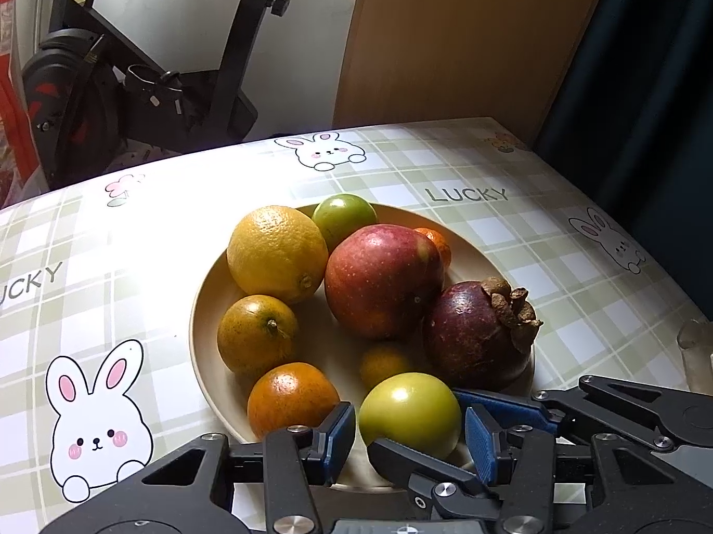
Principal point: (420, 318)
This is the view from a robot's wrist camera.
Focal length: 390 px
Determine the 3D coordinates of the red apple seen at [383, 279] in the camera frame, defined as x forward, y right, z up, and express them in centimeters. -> (18.4, -1.2, 1.9)
